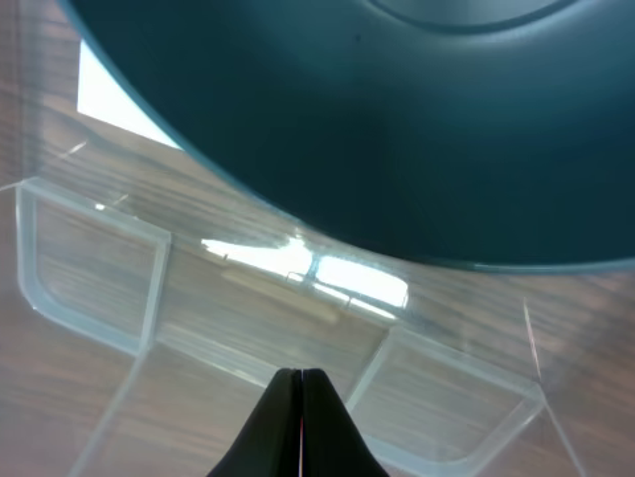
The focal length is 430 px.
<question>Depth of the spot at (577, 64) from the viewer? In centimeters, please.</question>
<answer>11.6</answer>
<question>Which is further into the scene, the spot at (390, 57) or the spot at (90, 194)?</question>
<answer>spot at (90, 194)</answer>
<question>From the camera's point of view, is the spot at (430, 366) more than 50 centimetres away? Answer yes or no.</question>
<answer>No</answer>
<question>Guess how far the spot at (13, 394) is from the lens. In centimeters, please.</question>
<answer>26.5</answer>
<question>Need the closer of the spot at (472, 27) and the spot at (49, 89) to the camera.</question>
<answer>spot at (472, 27)</answer>
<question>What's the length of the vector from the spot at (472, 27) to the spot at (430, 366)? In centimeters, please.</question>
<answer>13.3</answer>
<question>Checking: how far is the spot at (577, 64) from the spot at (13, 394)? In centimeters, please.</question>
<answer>33.7</answer>
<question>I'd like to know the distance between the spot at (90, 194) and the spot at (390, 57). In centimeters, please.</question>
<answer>13.4</answer>
